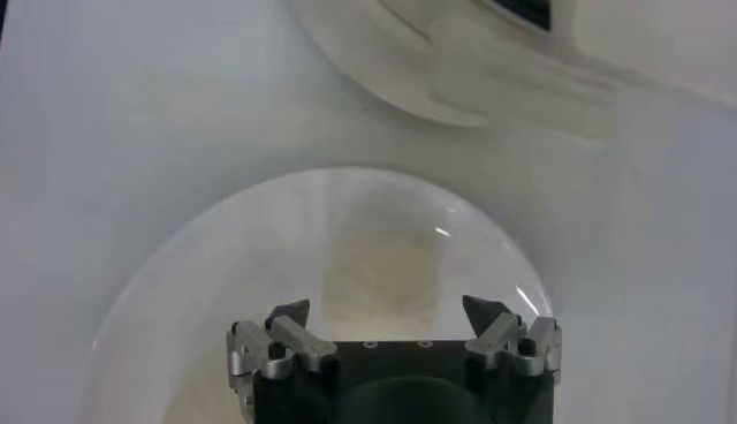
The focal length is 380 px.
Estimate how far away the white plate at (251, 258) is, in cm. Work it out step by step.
Actual span ≈ 24.2 cm
Edge pixels: (102, 332), (494, 224)
Span in pixels = √((494 - 102)² + (332 - 224)²) = 407 px
Distance = focal length × actual span / span in pixels = 380 × 24.2 / 407 = 22.6 cm
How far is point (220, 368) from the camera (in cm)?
23.6
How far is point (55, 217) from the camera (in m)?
0.223
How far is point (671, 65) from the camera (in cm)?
33.1
